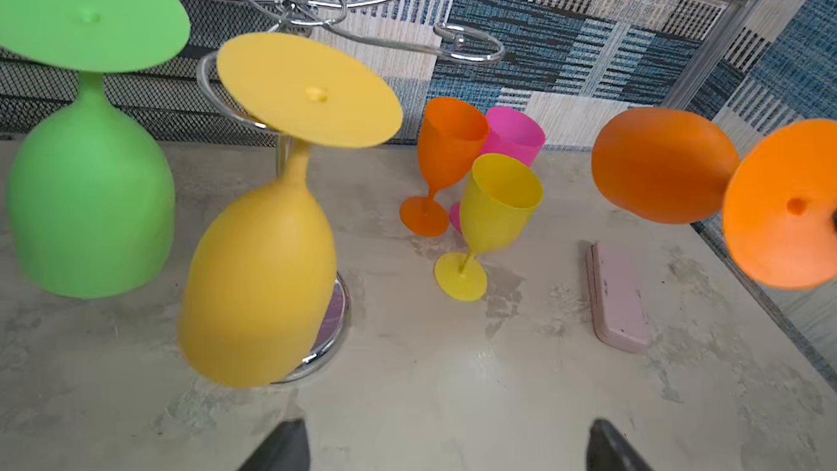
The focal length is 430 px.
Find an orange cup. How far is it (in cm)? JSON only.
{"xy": [448, 167], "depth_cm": 52.4}
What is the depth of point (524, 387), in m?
0.491
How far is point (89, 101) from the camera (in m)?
0.219
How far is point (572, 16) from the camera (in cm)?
70.6
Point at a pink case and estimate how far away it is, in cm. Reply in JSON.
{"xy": [620, 322], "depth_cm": 56.7}
